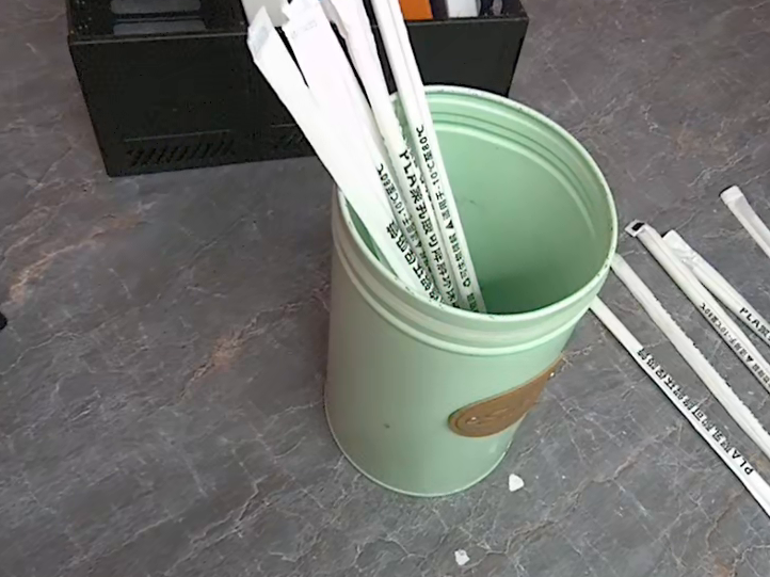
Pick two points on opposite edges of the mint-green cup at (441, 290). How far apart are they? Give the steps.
True size ≈ 17.7 cm
Edge pixels: (346, 456), (542, 116)
Apparent size = √((542 − 346)² + (456 − 116)²) = 392 px
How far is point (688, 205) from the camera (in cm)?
50.8
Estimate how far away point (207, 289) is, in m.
0.404
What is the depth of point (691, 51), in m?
0.595
